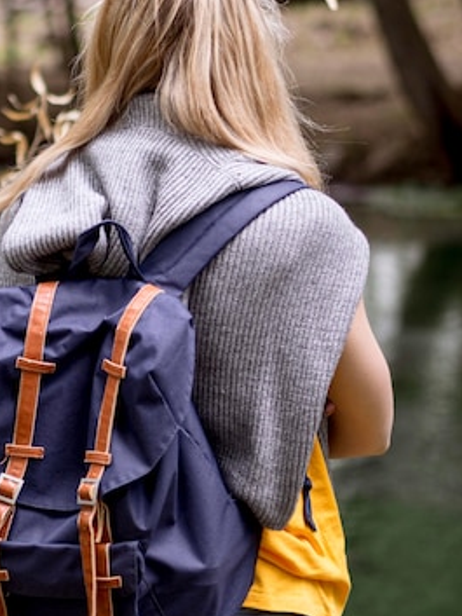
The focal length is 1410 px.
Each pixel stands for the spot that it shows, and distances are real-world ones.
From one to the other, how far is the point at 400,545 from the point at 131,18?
5.22 meters

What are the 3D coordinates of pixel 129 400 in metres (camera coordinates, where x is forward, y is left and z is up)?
(1.78, 0.13, -0.12)

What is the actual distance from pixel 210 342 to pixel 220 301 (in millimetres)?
62

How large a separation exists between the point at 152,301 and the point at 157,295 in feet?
0.04

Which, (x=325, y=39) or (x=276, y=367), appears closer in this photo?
(x=276, y=367)

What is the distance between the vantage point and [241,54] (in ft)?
6.50

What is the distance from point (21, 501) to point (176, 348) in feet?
0.93

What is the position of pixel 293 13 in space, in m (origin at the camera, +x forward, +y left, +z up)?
(27.43, -1.22, 5.75)

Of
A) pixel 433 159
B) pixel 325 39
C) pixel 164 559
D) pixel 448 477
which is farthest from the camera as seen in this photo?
pixel 325 39

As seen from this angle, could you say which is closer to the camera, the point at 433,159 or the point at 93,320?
the point at 93,320

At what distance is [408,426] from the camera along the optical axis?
357 inches

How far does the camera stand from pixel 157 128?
1997 millimetres

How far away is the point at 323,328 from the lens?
6.22ft

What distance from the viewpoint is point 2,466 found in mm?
1840

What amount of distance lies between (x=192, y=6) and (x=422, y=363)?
29.1 feet

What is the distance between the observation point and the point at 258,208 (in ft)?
6.11

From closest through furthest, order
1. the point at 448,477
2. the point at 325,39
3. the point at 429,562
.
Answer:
1. the point at 429,562
2. the point at 448,477
3. the point at 325,39

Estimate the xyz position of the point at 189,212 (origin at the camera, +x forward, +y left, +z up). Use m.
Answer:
(1.86, 0.06, 0.13)

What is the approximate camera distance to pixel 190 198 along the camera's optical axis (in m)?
1.87

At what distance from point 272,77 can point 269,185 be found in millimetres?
211

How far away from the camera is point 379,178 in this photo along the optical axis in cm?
1842

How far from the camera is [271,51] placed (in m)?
2.02

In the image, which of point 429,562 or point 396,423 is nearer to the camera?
point 429,562
